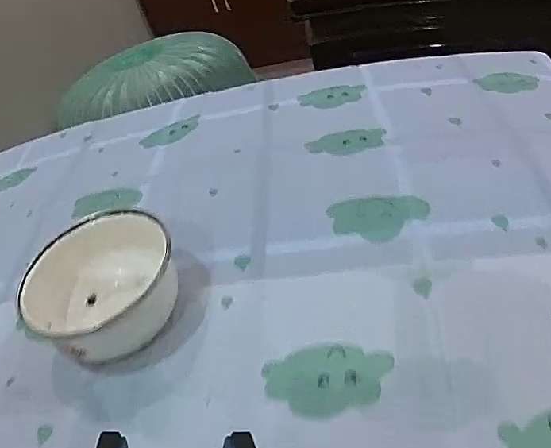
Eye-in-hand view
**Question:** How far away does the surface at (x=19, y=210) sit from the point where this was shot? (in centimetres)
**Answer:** 45.0 cm

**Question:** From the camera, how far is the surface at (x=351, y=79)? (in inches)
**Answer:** 19.3 in

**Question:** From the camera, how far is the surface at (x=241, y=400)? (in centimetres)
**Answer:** 24.0 cm

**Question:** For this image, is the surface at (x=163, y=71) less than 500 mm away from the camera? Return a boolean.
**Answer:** false

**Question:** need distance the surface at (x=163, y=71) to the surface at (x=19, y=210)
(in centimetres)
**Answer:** 78.0 cm

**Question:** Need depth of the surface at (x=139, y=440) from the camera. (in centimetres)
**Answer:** 23.1 cm

